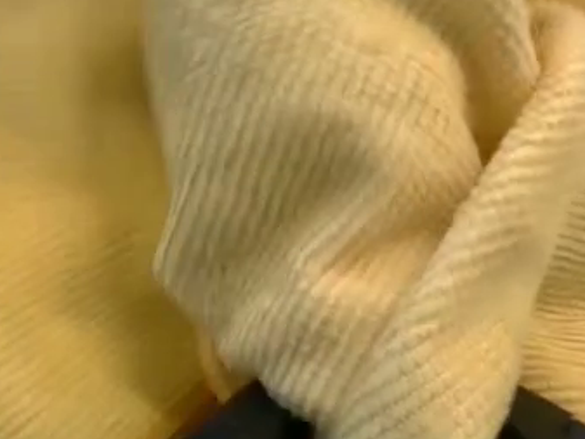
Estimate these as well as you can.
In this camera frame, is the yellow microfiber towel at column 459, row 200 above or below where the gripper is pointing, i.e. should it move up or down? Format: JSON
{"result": "up"}
